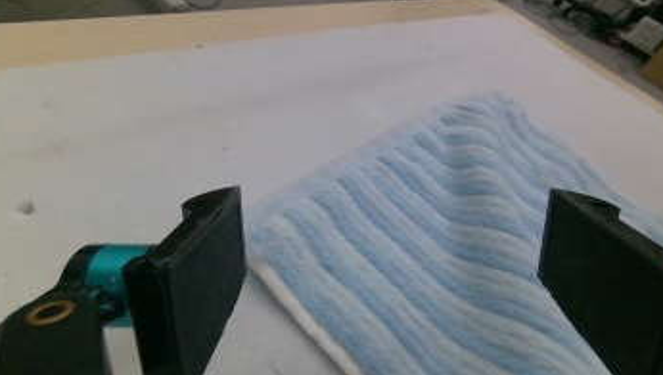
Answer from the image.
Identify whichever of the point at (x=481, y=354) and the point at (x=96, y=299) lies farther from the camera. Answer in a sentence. Seen from the camera, of the point at (x=481, y=354) and the point at (x=96, y=299) the further one is the point at (x=481, y=354).
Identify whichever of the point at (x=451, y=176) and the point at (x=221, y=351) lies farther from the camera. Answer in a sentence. Seen from the camera, of the point at (x=451, y=176) and the point at (x=221, y=351) the further one is the point at (x=451, y=176).
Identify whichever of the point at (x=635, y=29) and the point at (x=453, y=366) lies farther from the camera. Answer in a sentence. Seen from the camera, of the point at (x=635, y=29) and the point at (x=453, y=366) the further one is the point at (x=635, y=29).
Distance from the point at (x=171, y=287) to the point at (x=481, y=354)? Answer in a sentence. Going straight from the point at (x=481, y=354) to the point at (x=171, y=287) covers 14.2 cm.
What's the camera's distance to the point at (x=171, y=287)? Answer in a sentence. The point at (x=171, y=287) appears at a camera distance of 6.5 cm.
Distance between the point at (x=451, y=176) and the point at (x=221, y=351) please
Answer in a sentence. Measured point to point, the point at (x=451, y=176) and the point at (x=221, y=351) are 16.2 cm apart.
